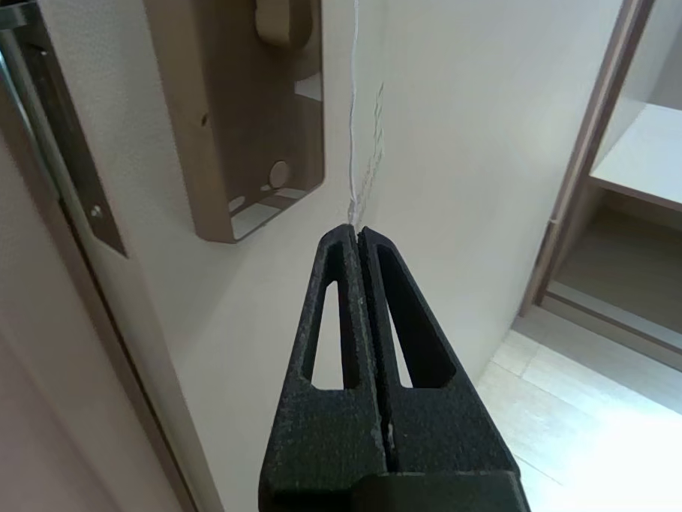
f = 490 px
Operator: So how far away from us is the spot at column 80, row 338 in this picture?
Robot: The spot at column 80, row 338 is at a depth of 24 cm.
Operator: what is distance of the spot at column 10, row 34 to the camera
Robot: Looking through the camera, the spot at column 10, row 34 is about 16 cm away.
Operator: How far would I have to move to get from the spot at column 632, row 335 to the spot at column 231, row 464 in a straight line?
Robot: From the spot at column 632, row 335 to the spot at column 231, row 464 it is 125 cm.
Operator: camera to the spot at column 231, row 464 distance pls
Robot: The spot at column 231, row 464 is at a depth of 34 cm.
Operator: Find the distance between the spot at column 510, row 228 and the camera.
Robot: In this image, the depth of the spot at column 510, row 228 is roughly 84 cm.
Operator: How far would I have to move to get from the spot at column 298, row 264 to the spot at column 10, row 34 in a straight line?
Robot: Measured in 3D, the distance from the spot at column 298, row 264 to the spot at column 10, row 34 is 20 cm.
